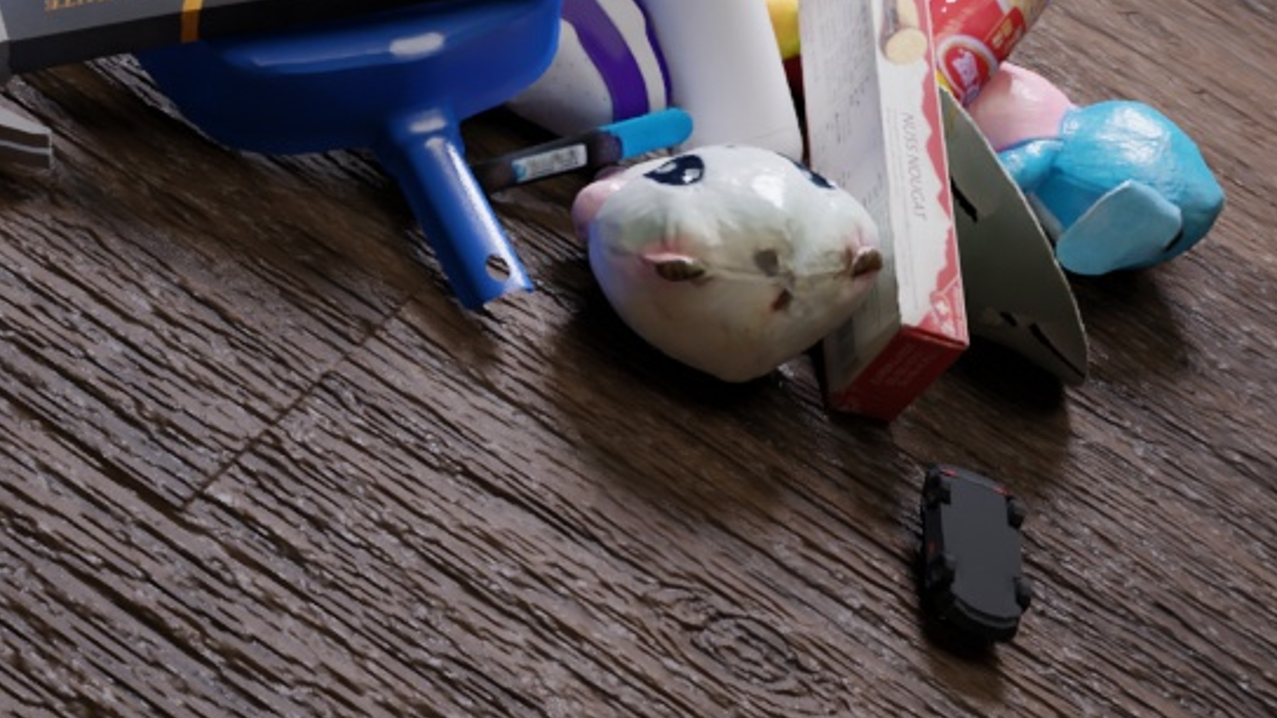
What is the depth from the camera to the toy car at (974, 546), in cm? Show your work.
Edge pixels: (973, 473), (972, 647)
True size across the line of sight ≈ 7.5 cm
Size in the image = √((973 - 972)² + (647 - 473)²) = 174 px
Focal length ≈ 2150 px
Depth = focal length · true size / size in the image = 2150 · 7.5 / 174 = 92.7 cm
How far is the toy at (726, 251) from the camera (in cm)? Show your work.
Edge pixels: (585, 256), (884, 256)
True size across the line of sight ≈ 13.9 cm
Size in the image = 884 - 585 = 299 px
Depth = focal length · true size / size in the image = 2150 · 13.9 / 299 = 99.9 cm
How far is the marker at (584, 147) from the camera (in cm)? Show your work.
Edge pixels: (480, 184), (692, 122)
True size across the line of sight ≈ 10.7 cm
Size in the image = √((692 - 480)² + (184 - 122)²) = 221 px
Depth = focal length · true size / size in the image = 2150 · 10.7 / 221 = 104.1 cm
